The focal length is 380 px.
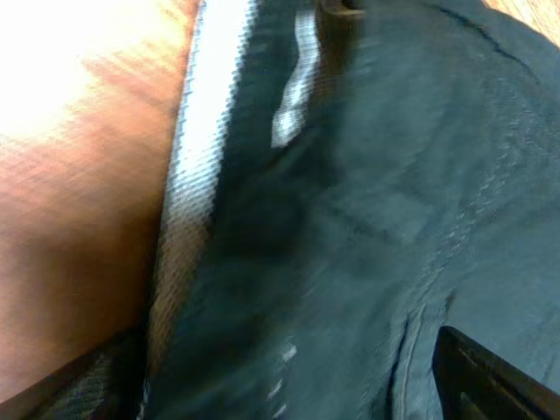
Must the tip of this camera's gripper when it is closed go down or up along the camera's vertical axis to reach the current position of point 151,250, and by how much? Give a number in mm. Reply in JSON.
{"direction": "up", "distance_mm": 24}

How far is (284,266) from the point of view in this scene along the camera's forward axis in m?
0.11

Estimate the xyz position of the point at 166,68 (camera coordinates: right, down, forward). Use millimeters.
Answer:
(-27, -34, 90)

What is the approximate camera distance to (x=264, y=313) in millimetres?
109

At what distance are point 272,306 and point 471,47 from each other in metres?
0.12

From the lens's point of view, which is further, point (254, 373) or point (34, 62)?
point (254, 373)

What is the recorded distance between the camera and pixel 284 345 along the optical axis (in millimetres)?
115

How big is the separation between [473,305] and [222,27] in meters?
0.16

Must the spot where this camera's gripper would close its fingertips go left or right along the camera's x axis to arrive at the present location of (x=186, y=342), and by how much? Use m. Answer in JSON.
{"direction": "left", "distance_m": 0.026}

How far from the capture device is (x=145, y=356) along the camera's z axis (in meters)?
0.10

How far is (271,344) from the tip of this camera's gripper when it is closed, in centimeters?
1.8

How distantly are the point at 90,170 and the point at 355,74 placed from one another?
0.08 metres

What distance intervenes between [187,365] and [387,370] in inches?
3.28

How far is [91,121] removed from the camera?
0.09 metres

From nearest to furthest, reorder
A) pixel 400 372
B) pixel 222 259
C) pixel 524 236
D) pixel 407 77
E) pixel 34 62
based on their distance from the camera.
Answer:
pixel 34 62 → pixel 222 259 → pixel 407 77 → pixel 400 372 → pixel 524 236

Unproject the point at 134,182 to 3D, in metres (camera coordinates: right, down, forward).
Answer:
(-0.035, -0.007, 0.092)

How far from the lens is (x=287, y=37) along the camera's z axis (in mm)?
103

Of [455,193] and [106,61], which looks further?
[455,193]

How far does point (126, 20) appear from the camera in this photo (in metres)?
0.08

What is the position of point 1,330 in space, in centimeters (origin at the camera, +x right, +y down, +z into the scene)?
(-6.1, 2.7, 8.4)

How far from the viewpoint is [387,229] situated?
0.13 metres

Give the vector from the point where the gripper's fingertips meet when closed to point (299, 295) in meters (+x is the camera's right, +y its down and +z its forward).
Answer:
(0.004, -0.008, 0.020)

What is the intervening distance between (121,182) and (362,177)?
71 mm

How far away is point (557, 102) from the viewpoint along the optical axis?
0.588ft

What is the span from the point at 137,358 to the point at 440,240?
11.7 centimetres

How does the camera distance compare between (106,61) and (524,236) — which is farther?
(524,236)

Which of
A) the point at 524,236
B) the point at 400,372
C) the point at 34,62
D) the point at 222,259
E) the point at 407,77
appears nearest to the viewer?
the point at 34,62
